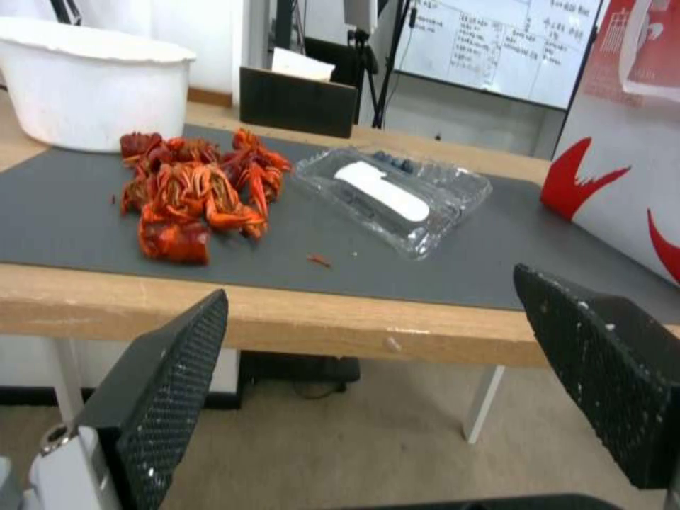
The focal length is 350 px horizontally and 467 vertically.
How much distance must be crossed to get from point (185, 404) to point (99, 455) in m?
0.026

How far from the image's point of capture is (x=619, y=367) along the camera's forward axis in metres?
0.074

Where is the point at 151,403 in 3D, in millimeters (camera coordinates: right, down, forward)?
(-41, 24, 74)

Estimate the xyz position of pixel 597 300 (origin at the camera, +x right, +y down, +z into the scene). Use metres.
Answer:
(0.067, 0.008, 0.088)

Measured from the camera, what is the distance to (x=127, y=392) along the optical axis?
2.88 inches

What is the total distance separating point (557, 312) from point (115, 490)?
0.112m

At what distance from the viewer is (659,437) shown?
0.215 feet

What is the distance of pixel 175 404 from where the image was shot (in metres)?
0.084

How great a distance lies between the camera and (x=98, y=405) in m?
0.070

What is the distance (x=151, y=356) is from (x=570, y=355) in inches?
4.24

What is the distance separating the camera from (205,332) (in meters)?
0.102

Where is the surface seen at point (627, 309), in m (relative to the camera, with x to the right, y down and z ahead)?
(0.071, 0.010, 0.084)

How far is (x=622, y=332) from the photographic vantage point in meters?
0.078

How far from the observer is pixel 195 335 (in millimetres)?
96

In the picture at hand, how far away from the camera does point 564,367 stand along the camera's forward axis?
9.4 centimetres
